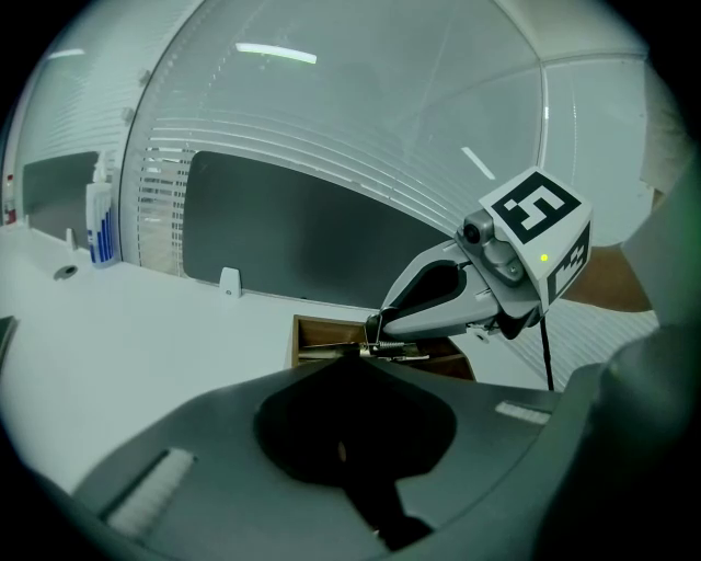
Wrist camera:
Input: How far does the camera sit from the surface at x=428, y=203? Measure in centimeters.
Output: 37.3 cm
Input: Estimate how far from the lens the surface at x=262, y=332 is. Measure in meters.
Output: 0.258 m
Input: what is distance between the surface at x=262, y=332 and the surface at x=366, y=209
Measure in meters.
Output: 0.290 m
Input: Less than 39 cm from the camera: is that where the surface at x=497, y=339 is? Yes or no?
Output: No
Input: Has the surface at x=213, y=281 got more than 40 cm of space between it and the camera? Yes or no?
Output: No
